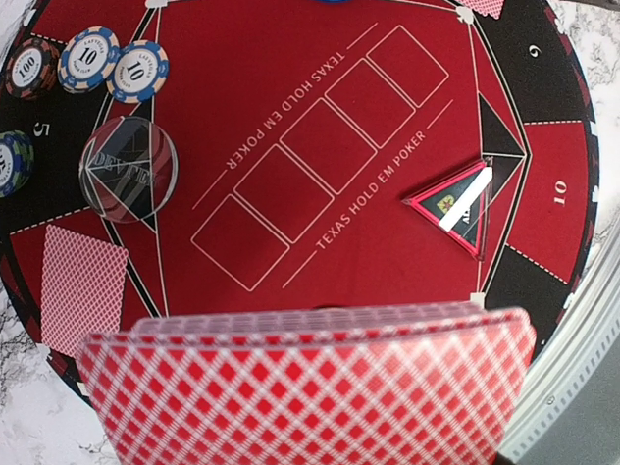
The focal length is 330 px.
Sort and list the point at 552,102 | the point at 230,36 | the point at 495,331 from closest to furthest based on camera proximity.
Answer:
1. the point at 495,331
2. the point at 230,36
3. the point at 552,102

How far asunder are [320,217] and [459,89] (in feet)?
0.408

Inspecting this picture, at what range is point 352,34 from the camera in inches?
6.88

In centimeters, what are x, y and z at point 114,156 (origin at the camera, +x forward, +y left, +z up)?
(16.2, 11.1, 4.3)

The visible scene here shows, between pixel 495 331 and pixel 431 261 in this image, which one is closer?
pixel 495 331

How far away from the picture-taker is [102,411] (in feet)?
0.116

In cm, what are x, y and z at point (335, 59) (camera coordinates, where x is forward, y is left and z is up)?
(17.6, -1.4, 10.1)

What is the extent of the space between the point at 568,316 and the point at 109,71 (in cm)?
39.5

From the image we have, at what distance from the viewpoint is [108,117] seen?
16.3 centimetres

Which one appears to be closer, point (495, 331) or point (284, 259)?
point (495, 331)

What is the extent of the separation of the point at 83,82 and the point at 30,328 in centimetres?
17.0

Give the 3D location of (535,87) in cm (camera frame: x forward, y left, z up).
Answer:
(19.4, -16.9, 11.0)

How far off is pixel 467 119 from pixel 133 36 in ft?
0.710

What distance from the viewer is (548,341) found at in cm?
23.1

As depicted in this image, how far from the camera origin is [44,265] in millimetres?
168

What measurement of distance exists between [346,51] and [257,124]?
69 mm

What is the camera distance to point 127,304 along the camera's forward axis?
0.179 meters

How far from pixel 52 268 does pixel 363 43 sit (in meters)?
0.241

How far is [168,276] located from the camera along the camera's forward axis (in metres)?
0.180

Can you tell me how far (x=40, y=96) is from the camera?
6.03 inches

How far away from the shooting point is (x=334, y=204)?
18.7 cm

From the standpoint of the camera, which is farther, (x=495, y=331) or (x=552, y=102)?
(x=552, y=102)

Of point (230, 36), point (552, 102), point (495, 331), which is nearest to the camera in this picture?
point (495, 331)
